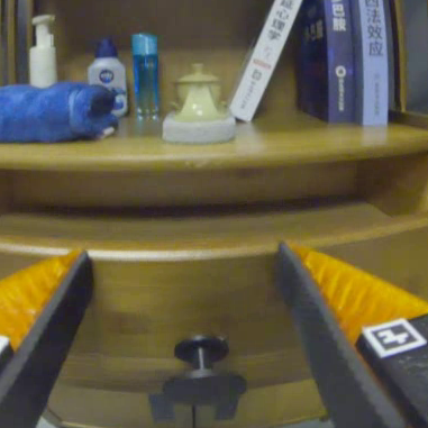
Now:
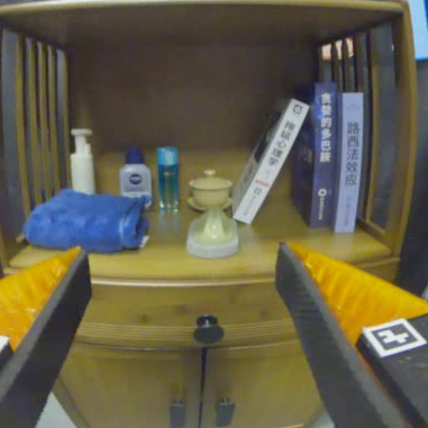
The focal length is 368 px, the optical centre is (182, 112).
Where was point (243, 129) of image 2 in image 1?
[236, 26]
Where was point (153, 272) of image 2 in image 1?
[115, 159]
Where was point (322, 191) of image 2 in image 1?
[341, 70]
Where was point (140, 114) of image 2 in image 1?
[115, 11]
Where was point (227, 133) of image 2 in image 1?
[217, 31]
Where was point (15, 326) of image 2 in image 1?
on the gripper
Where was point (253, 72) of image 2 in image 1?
out of view
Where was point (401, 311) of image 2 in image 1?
on the gripper
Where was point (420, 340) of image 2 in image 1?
on the gripper
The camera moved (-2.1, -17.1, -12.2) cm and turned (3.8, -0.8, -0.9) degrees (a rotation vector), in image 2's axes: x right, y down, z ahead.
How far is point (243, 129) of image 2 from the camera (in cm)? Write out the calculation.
In image 1: (236, 26)
Lens distortion: too large to triangulate
Depth by eye ≈ 76.5 cm
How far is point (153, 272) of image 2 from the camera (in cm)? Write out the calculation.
In image 1: (115, 159)
Lens distortion: too large to triangulate
Depth by eye ≈ 42.7 cm
